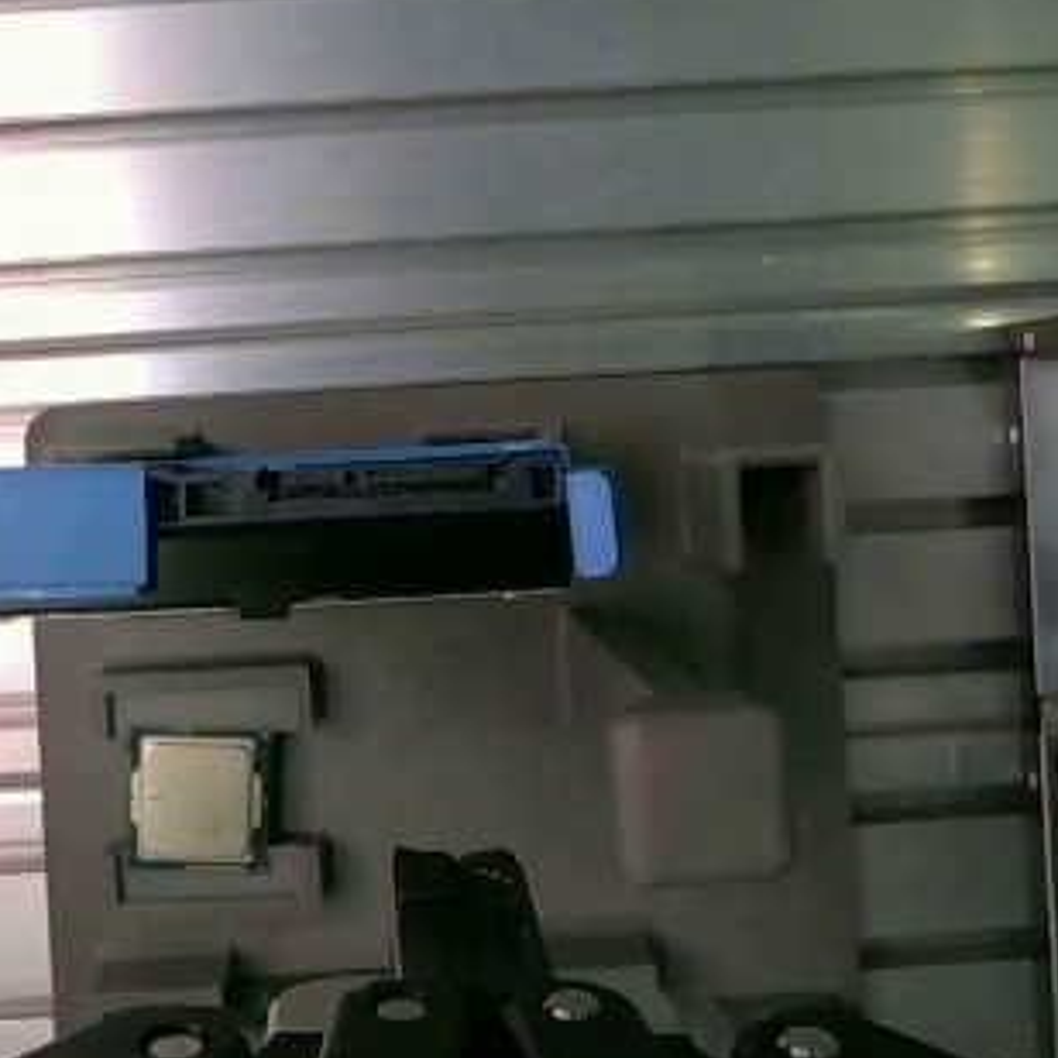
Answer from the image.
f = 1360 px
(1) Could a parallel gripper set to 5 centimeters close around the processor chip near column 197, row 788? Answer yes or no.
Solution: yes
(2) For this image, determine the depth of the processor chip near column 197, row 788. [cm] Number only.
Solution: 35.3
